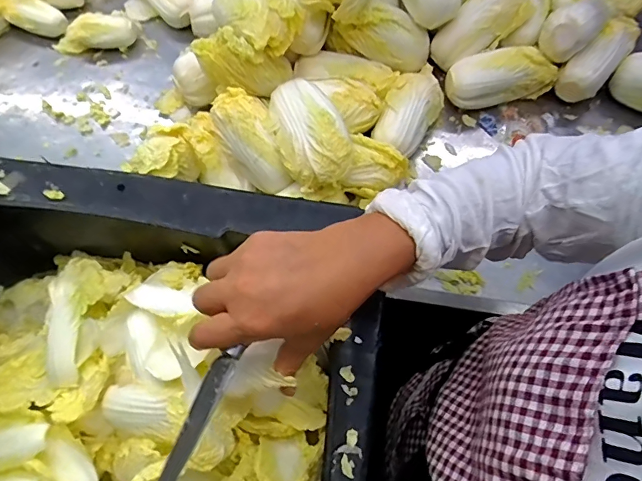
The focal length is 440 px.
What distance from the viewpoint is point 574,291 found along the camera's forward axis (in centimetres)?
29.8

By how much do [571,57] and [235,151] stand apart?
0.45 meters

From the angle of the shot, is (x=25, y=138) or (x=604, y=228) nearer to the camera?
(x=604, y=228)

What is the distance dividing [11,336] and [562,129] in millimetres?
758

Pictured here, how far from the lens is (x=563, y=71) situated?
0.60m

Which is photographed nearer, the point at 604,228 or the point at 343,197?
the point at 604,228

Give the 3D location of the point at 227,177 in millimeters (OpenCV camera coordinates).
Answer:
(-123, -82, 580)

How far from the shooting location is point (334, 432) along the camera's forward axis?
0.36 meters

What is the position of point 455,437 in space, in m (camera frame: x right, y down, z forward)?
(0.107, 0.158, 0.350)

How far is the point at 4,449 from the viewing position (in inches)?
16.21

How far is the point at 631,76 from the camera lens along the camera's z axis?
0.57 meters

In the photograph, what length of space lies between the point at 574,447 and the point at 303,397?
279 millimetres

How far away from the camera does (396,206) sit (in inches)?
12.55

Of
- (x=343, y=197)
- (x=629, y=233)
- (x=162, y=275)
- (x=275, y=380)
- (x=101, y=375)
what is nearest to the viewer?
(x=629, y=233)

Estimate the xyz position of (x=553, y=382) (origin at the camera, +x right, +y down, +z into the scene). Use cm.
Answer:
(13.5, 8.3, 25.6)

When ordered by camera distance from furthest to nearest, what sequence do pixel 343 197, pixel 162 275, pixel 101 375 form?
pixel 343 197, pixel 162 275, pixel 101 375

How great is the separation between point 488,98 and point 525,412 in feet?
1.56

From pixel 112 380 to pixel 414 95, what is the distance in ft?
1.67

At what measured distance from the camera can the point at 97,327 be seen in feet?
1.53

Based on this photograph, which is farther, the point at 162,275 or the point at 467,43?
the point at 467,43

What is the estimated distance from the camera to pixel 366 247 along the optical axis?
0.998 feet

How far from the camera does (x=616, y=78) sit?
594 millimetres

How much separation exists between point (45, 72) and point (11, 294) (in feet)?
1.24
